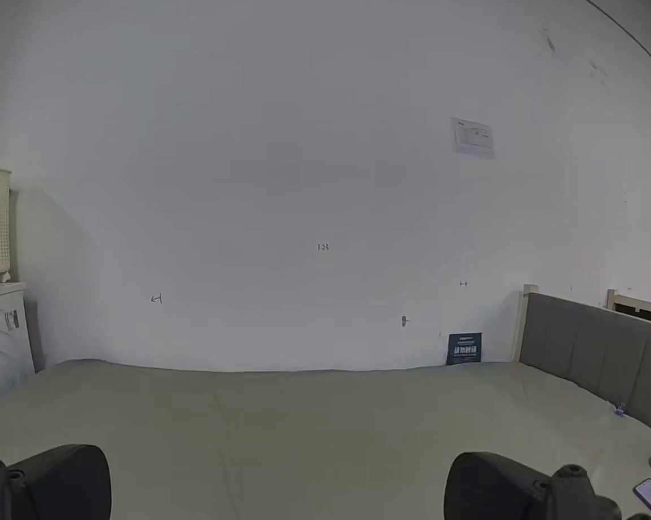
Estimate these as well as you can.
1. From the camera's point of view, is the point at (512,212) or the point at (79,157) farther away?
the point at (512,212)
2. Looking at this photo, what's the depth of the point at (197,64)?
110.6 centimeters
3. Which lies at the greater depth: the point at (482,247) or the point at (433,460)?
the point at (482,247)
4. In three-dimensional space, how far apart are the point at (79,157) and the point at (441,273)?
158.2 centimeters
